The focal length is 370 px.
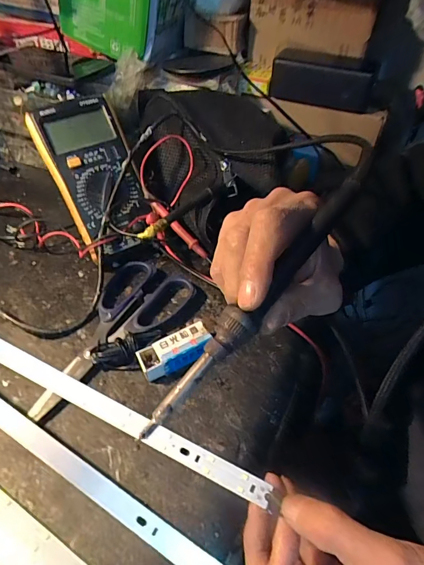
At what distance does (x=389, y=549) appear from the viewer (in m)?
0.192

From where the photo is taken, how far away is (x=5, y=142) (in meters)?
0.524

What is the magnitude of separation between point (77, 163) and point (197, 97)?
17.9cm

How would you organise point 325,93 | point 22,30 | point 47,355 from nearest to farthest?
point 47,355 → point 325,93 → point 22,30

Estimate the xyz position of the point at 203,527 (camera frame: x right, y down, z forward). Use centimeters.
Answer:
(-0.5, 15.3, 22.8)

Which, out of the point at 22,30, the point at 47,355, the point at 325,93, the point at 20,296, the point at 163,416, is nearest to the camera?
the point at 163,416

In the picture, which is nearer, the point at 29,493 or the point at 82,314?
the point at 29,493

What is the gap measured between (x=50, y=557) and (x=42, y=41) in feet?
2.186

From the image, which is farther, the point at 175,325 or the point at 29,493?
the point at 175,325

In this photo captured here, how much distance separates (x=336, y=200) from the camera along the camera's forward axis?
213 mm

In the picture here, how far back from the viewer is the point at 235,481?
0.803 ft

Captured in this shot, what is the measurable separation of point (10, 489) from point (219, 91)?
45.7 centimetres

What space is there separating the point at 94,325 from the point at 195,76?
34.5cm

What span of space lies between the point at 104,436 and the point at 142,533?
0.070m

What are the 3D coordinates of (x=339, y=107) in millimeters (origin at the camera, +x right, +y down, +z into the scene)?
(163, -223, 467)

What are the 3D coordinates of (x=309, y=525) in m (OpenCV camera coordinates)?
(0.056, 0.140, 0.210)

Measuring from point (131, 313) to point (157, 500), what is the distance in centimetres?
15.6

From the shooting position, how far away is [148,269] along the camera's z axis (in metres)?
0.371

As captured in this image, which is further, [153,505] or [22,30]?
[22,30]

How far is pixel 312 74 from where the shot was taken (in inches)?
18.09

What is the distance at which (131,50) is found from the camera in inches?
18.53

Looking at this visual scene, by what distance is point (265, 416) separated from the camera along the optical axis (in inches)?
11.14

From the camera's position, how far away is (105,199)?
1.226ft
